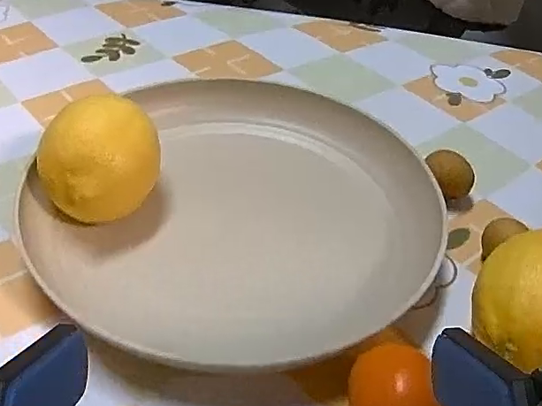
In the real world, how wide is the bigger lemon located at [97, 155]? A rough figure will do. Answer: 56 mm
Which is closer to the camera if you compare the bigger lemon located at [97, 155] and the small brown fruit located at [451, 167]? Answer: the bigger lemon
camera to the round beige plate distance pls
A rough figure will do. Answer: 313 mm
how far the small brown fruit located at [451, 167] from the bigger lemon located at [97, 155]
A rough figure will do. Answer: 179 mm
